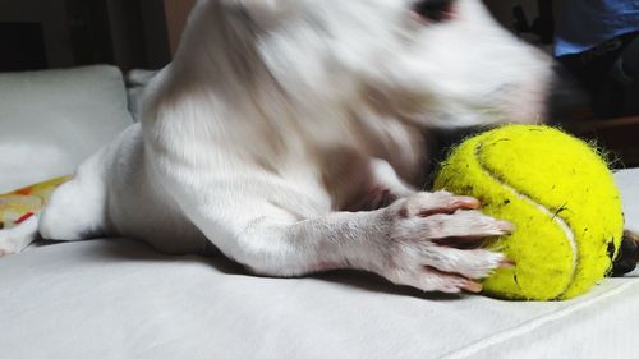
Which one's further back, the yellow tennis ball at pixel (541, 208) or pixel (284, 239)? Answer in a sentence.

Of the yellow tennis ball at pixel (541, 208) and pixel (284, 239), the more remote from the camera is pixel (284, 239).

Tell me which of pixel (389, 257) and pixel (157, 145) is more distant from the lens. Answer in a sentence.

Checking pixel (389, 257) against pixel (157, 145), the farther from the camera turns out to be pixel (157, 145).

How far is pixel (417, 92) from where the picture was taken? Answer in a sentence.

From where the picture was taken, pixel (417, 92) is about 16.3 inches away.

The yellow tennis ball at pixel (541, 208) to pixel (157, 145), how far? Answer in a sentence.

A straight line from the yellow tennis ball at pixel (541, 208) to pixel (157, 145) would be 7.4 inches long.

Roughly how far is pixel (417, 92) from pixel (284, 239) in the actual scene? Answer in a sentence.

The vector from pixel (417, 92) to pixel (284, 239) has a length of 3.3 inches.

